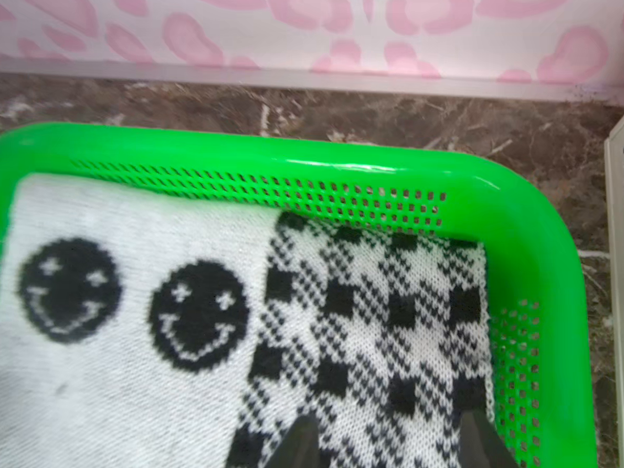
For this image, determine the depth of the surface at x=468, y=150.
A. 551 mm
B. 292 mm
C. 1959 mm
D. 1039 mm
B.

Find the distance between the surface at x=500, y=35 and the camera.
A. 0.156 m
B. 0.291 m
B.

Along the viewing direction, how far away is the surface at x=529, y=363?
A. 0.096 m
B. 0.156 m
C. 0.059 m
B.

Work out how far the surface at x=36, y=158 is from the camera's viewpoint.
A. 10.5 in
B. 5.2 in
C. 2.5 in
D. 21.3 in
A.

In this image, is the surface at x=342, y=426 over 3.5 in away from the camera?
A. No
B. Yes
B.

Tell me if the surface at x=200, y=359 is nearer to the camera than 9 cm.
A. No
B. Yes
A.

